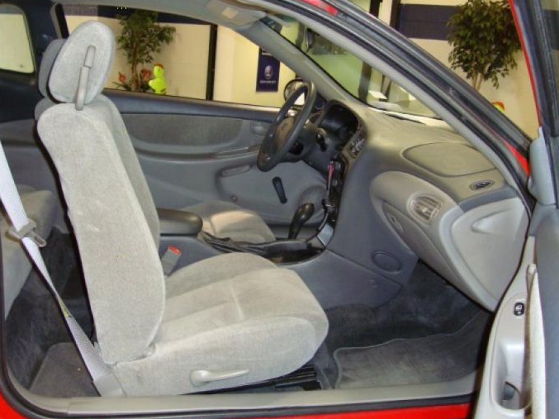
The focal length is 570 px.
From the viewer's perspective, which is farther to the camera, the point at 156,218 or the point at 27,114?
the point at 27,114

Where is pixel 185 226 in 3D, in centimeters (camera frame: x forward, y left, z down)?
(215, 35, 6)

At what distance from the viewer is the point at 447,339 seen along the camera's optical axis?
86.2 inches

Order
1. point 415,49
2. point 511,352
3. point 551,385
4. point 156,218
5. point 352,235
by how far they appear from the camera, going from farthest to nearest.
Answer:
point 352,235 > point 156,218 > point 415,49 > point 511,352 > point 551,385

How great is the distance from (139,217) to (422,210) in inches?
37.3

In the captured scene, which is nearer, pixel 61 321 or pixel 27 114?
pixel 61 321

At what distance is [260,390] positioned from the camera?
1780 mm

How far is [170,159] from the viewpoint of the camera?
9.83 feet

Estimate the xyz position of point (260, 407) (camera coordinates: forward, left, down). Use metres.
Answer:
(1.47, 0.05, 0.51)

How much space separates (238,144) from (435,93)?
1781mm

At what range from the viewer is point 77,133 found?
1240mm

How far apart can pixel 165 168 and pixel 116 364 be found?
5.59 feet

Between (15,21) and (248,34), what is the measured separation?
1.02 m

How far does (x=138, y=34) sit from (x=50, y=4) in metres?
4.79

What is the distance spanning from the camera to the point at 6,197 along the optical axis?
1.30 metres

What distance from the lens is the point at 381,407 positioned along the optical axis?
5.05ft

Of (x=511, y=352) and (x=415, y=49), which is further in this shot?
(x=415, y=49)

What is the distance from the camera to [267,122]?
310cm

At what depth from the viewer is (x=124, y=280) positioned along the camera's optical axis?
133cm

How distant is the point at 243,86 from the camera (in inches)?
320

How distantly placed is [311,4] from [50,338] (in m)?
1.32

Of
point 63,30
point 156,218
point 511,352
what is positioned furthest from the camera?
point 63,30

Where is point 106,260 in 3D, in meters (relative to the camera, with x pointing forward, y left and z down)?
(1.31, 0.40, 0.12)
